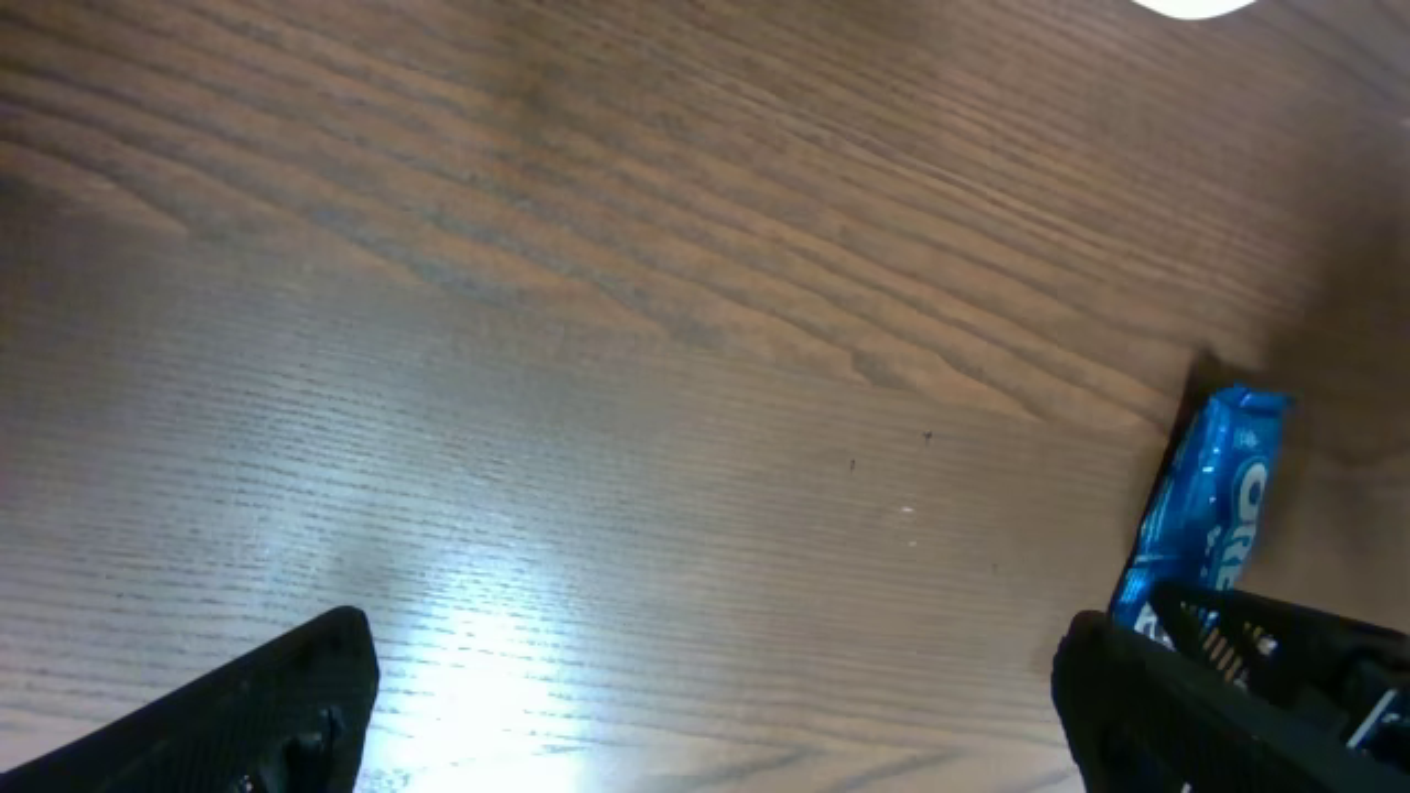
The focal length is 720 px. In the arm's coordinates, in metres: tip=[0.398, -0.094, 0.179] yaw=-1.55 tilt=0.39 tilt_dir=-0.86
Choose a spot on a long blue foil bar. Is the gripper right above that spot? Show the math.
Long blue foil bar: at (1197, 536)
Spot straight below the gripper: (555, 386)
Gap right in the image ≈ 0.306 m
Gap up in the image ≈ -0.083 m
Image right, in the arm's axes = (cos(yaw), sin(yaw)) = (cos(-1.55), sin(-1.55)) = (0.021, -1.000)
Image up, in the arm's axes = (-sin(yaw), cos(yaw)) = (1.000, 0.021)
Move = gap right · image right + gap up · image up = 0.306 · (0.021, -1.000) + (-0.083) · (1.000, 0.021) = (-0.077, -0.308) m
New position = tip + move = (0.398, -0.094) + (-0.077, -0.308) = (0.321, -0.402) m
Distance to move = √((-0.077)² + (-0.308)²) = 0.317 m
Lined up (within 0.02 m)? 0.317 ≥ 0.02, so no
